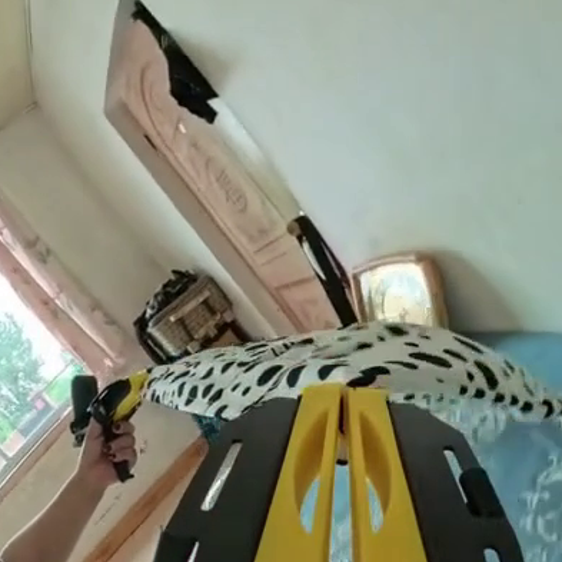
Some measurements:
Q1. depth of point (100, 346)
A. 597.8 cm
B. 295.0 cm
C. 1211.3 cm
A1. B

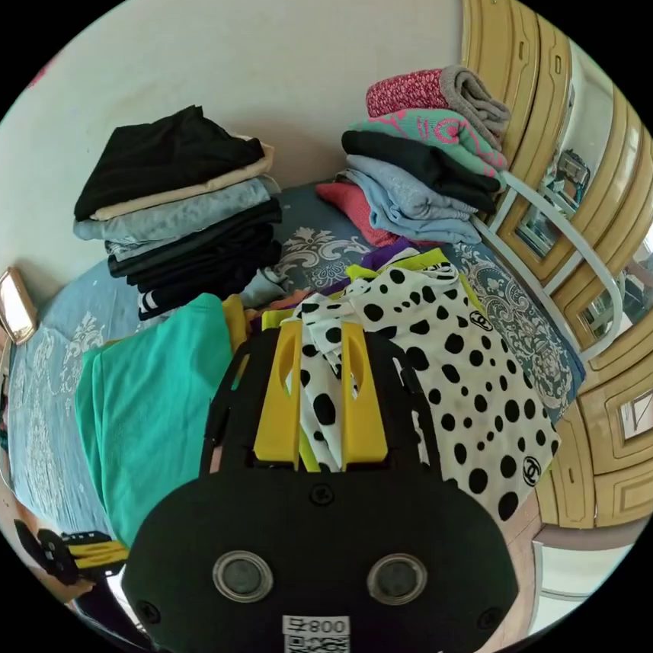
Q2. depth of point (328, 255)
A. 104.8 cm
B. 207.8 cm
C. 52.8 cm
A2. C

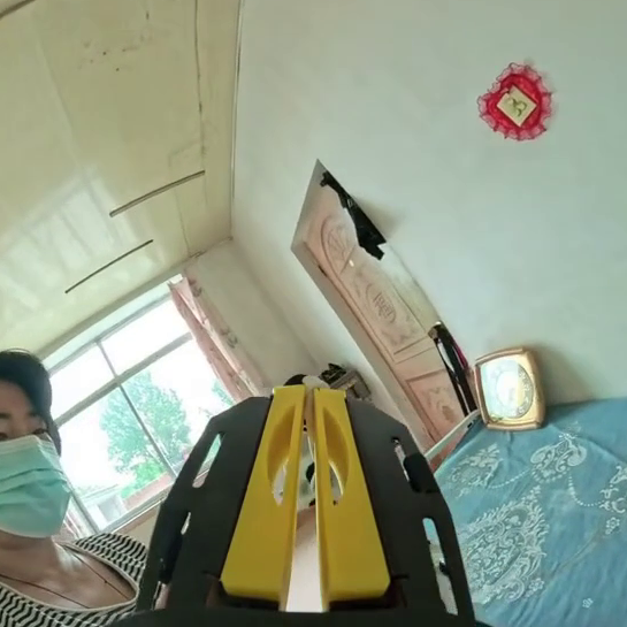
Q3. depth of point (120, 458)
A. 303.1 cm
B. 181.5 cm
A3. A

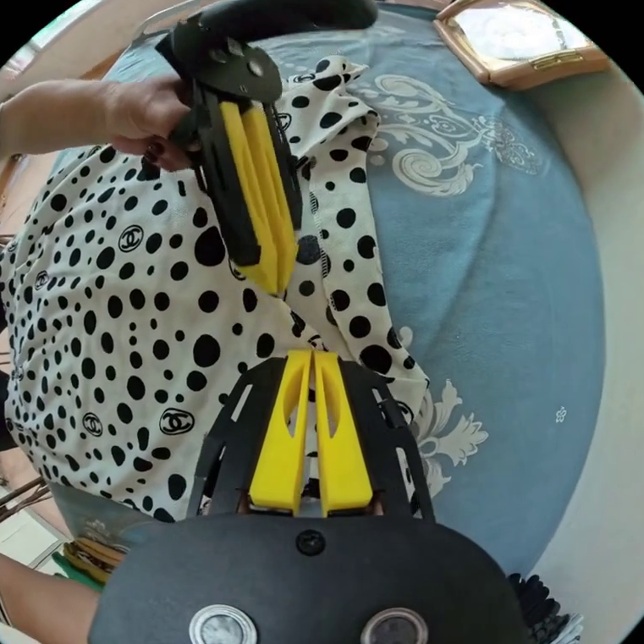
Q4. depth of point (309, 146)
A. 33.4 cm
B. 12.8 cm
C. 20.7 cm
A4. C

